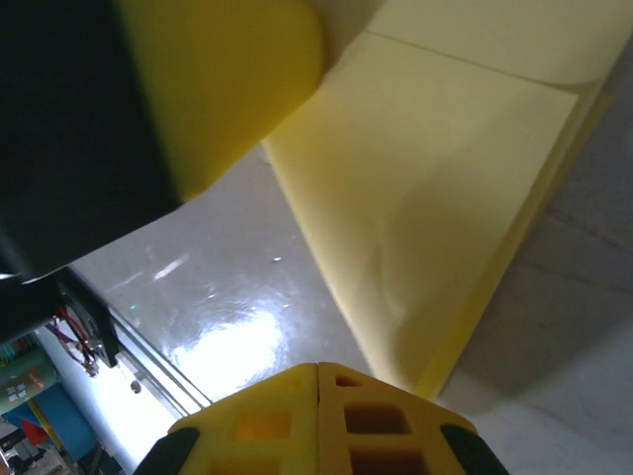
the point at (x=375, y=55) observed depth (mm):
72
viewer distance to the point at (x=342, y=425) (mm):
64
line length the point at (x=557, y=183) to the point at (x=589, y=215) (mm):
7
